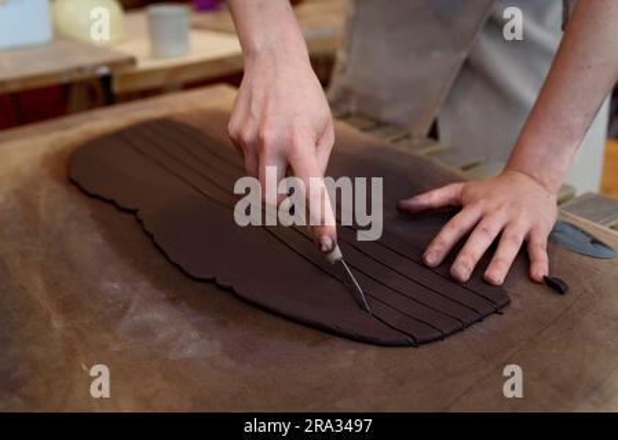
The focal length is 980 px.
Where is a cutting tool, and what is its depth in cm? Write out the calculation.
Pixel: (348, 278)
Endpoints: (332, 250), (370, 314)
Apparent size = sqrt((370 - 332)**2 + (314 - 250)**2) = 74 px
Real size ~ 6.0 cm
Distance = focal length * real size / apparent size = 980 * 6.0 / 74 = 79.5 cm
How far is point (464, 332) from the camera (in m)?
0.767
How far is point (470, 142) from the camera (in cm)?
117.5
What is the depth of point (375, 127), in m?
1.197
